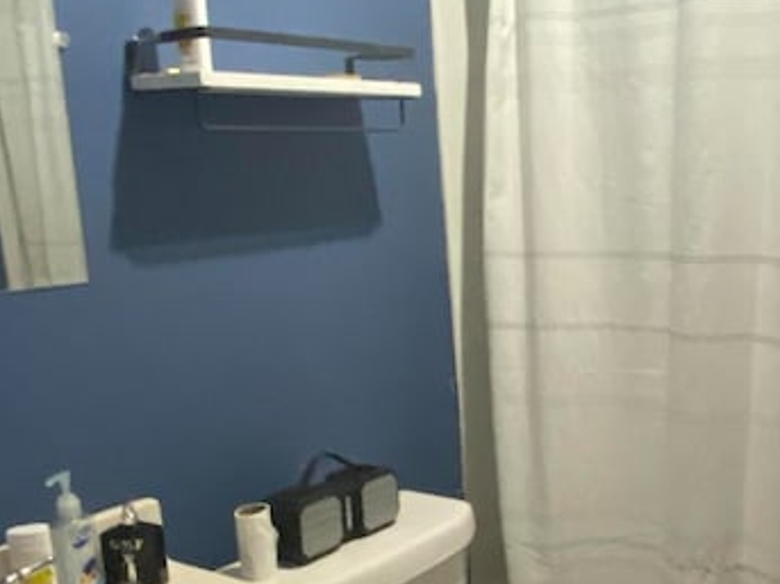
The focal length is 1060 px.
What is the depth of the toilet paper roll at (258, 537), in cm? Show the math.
Edges: (252, 503), (261, 582)
Physical span ≈ 11.6 cm
Apparent span = √((261 − 252)² + (582 − 503)²) = 80 px
Depth = focal length × physical span ÷ apparent span = 1060 × 11.6 ÷ 80 = 153.7 cm
